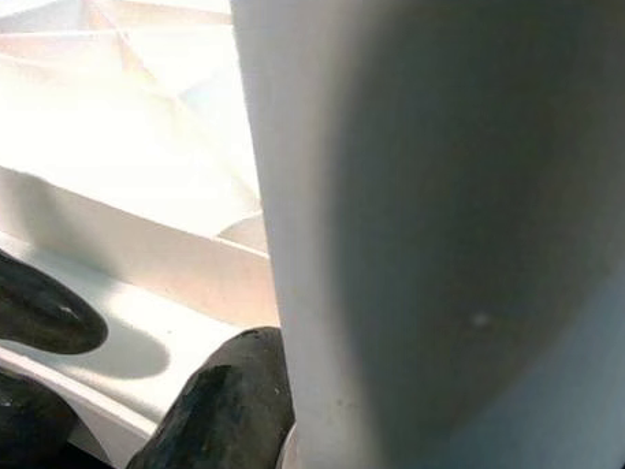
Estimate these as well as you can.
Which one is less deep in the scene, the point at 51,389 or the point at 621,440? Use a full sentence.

Of the point at 51,389 and the point at 621,440, the camera is closer to the point at 621,440.

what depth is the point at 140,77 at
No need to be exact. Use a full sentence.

Along the camera's viewing axis, the point at 140,77 is 259 mm out.

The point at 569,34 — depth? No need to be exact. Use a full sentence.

The point at 569,34 is at a depth of 40 mm.

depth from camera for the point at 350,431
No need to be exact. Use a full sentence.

From the lens, the point at 350,431 is about 54 mm away.

